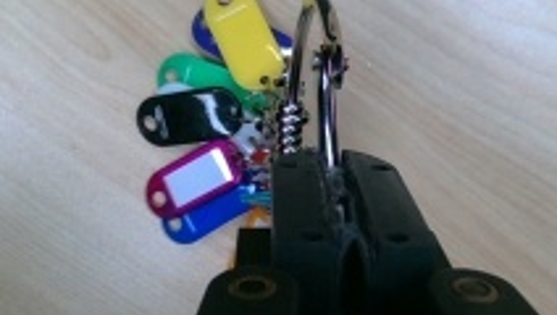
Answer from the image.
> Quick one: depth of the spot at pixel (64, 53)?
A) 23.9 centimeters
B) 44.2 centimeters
A
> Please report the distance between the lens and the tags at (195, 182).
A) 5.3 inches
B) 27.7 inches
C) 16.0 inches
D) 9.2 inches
D
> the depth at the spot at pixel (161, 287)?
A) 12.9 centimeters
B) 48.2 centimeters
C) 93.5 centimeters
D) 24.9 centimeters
D
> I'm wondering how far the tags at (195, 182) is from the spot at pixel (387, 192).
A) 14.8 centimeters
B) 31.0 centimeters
A
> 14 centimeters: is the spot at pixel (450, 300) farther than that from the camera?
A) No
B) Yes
A
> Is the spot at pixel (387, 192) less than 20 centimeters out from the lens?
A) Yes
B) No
A
